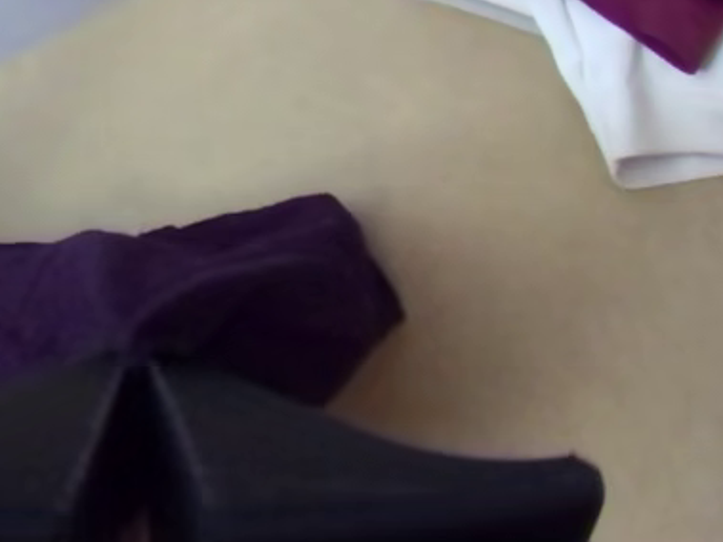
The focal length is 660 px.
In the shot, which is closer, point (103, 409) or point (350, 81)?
point (103, 409)

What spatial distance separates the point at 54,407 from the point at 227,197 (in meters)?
0.24

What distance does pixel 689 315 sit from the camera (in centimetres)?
21.5

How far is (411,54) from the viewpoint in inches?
11.77

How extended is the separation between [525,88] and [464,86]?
1.11 inches

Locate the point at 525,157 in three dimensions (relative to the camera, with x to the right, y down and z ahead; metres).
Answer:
(0.069, -0.043, 0.260)

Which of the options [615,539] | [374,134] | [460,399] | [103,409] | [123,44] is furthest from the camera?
[123,44]

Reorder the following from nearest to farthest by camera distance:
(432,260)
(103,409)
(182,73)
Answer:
(103,409) < (432,260) < (182,73)

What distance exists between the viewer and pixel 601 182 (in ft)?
0.80

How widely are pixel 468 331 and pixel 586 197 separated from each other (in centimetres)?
6.8

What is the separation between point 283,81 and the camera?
320mm

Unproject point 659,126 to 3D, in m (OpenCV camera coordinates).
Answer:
(0.113, -0.047, 0.221)

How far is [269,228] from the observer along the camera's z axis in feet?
0.83

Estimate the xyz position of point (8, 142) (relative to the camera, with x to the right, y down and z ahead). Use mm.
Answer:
(-231, -85, 382)

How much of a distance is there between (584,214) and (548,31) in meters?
0.07

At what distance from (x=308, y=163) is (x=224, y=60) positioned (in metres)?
0.09

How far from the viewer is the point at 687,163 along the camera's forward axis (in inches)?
9.05

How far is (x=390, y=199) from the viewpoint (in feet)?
0.90

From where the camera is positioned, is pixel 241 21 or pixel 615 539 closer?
pixel 615 539

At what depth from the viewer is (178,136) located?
330 millimetres

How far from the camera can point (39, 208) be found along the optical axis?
0.34m

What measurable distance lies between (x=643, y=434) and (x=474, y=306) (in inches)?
3.20

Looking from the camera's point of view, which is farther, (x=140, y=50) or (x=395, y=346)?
(x=140, y=50)
